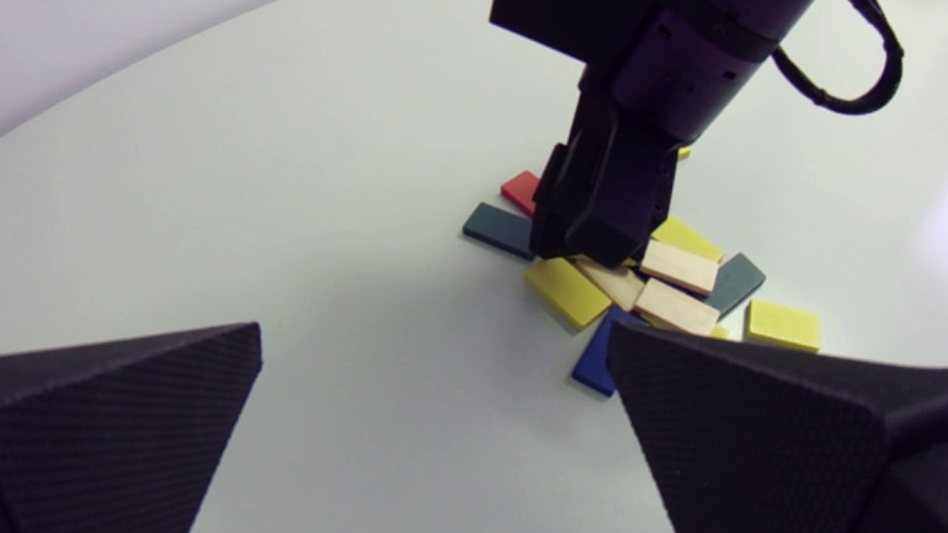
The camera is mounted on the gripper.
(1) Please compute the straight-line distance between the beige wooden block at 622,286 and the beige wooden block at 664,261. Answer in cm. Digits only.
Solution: 2.6
